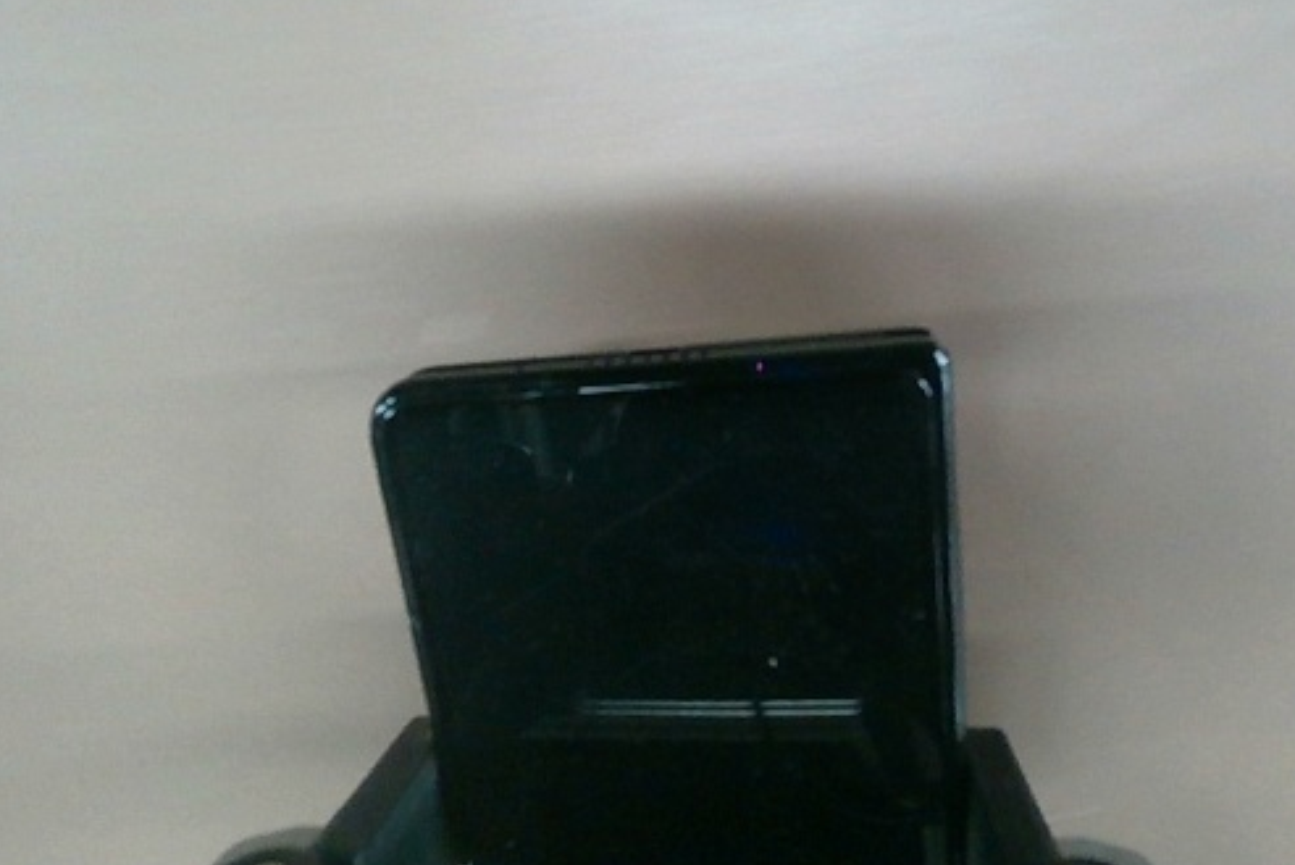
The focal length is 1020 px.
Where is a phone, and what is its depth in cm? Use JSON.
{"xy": [681, 558], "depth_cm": 12.9}
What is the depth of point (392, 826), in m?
0.127
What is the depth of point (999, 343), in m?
0.180
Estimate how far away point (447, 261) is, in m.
0.180
